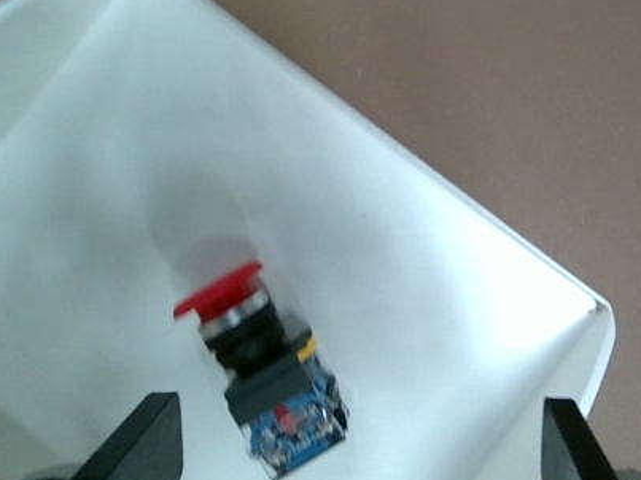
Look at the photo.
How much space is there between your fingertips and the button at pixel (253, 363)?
Around 8.8 cm.
